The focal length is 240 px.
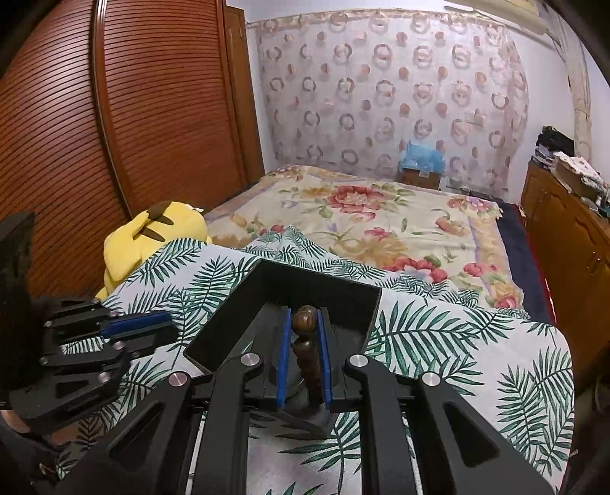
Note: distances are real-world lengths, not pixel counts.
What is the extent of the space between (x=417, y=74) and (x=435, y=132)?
493 mm

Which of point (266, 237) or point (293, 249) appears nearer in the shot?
point (293, 249)

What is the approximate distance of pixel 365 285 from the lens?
19.9 cm

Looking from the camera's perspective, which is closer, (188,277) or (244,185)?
(188,277)

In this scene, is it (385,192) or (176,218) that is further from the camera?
(385,192)

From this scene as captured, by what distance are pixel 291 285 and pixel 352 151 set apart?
191.9 centimetres

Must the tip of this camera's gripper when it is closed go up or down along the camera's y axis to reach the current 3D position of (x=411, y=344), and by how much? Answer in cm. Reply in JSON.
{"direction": "down", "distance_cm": 5.1}

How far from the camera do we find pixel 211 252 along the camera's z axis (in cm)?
35.8

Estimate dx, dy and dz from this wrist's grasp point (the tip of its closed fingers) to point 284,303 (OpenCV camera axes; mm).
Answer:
(-22, 14, 125)

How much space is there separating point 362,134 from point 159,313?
199.0cm

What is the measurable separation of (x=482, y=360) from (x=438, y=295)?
0.418 metres

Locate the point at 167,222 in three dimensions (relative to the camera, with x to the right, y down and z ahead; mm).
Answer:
(-416, -103, 624)

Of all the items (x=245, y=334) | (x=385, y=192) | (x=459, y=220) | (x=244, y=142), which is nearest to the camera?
(x=245, y=334)

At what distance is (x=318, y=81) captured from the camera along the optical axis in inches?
61.46

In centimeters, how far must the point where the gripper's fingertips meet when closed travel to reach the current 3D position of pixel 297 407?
9.3

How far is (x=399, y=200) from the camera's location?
3.400 feet

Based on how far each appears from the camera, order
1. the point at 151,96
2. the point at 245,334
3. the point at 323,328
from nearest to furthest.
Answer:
the point at 323,328
the point at 245,334
the point at 151,96

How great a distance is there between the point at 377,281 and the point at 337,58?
1.822 meters

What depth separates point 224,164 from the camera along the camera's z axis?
3.711 feet

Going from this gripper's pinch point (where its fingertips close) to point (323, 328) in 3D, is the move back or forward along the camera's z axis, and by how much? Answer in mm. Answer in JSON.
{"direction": "back", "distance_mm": 26}

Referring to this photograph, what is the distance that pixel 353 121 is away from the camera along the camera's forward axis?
5.516ft

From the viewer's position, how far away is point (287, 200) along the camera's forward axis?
42.96 inches

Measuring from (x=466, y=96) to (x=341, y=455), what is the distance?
6.786 ft

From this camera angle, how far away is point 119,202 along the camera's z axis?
67.7 centimetres

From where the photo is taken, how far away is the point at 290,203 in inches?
42.43

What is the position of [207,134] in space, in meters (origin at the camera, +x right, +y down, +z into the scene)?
(-0.471, -0.597, 0.961)

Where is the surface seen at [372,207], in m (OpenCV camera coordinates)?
(0.309, -0.223, 1.010)
